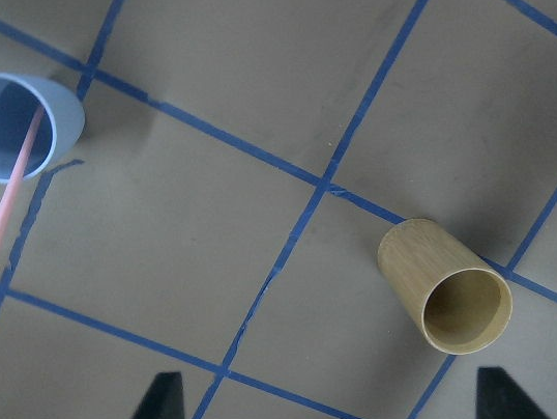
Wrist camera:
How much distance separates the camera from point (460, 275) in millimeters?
479 millimetres.
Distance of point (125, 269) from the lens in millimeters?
502 millimetres.
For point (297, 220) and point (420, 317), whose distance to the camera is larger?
Point (297, 220).
